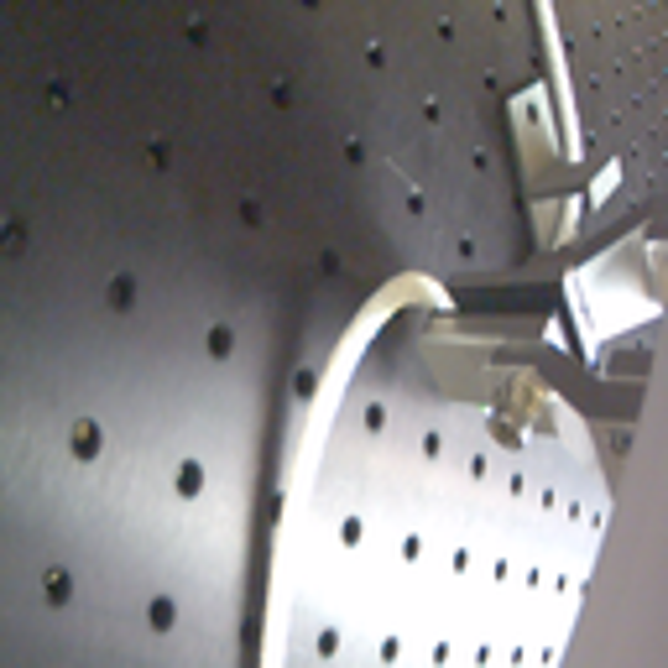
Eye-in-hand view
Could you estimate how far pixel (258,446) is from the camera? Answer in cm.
12.8
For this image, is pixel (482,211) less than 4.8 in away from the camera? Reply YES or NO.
NO.
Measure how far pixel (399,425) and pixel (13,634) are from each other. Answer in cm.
10.7
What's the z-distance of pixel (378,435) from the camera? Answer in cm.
15.0
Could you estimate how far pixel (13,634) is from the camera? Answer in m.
0.093
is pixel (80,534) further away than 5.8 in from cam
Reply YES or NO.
NO.
